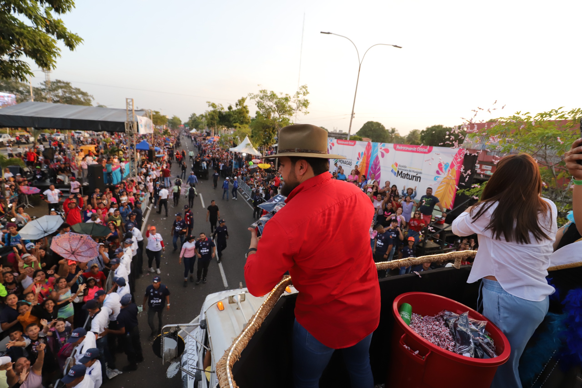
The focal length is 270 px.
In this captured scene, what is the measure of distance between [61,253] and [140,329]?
2.36m

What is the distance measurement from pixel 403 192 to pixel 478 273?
10550 millimetres

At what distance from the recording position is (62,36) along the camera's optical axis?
671 centimetres

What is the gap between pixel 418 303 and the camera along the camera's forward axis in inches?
84.4

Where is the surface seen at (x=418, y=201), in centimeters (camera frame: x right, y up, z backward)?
(518, -32, -1102)

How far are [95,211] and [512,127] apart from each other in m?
12.3

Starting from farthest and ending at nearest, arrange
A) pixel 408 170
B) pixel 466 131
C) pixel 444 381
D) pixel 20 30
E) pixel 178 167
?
pixel 178 167, pixel 408 170, pixel 466 131, pixel 20 30, pixel 444 381

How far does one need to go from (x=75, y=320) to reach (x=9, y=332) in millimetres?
963

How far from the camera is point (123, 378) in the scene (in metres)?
4.98

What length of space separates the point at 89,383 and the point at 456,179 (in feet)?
36.6

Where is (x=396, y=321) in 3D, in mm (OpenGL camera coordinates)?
(731, -883, -1881)

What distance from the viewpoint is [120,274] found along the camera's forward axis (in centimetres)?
607

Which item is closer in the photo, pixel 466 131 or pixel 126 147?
pixel 466 131

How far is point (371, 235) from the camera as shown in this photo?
8625 millimetres

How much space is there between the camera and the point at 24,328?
450 centimetres

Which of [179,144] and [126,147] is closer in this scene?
[126,147]

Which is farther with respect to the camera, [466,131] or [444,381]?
[466,131]

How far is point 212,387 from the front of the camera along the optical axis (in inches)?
83.0

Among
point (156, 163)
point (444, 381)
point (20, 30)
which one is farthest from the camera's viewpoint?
point (156, 163)

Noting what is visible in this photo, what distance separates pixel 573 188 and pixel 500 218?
465 millimetres

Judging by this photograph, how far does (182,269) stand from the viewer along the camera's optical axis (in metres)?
8.79

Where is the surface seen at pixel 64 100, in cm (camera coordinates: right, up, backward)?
(-5620, 2329, -6750)

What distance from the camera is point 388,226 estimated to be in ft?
31.8
